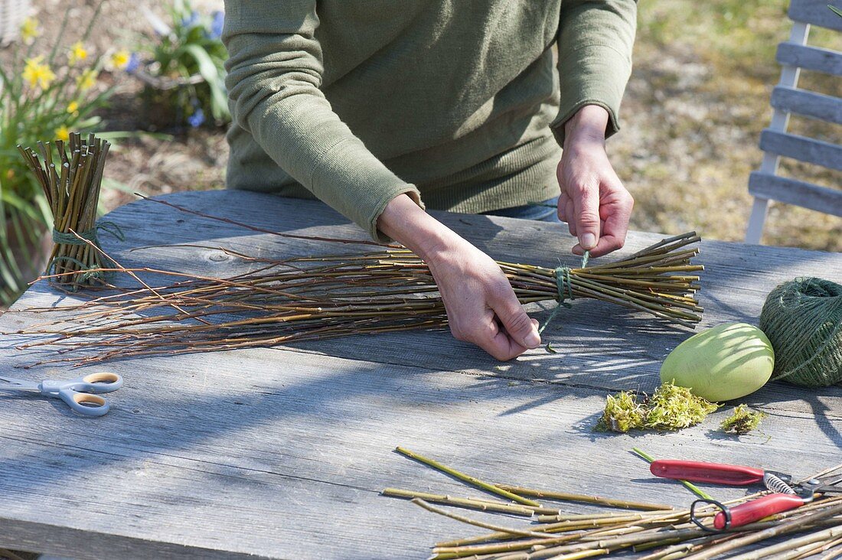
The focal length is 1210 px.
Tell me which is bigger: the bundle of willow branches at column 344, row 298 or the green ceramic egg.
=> The bundle of willow branches.
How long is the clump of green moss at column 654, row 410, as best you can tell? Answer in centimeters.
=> 10.4 cm.
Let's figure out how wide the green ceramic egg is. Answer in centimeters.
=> 6.8 cm.
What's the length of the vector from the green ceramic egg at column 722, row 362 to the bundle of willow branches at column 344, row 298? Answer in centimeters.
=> 38.3 cm.
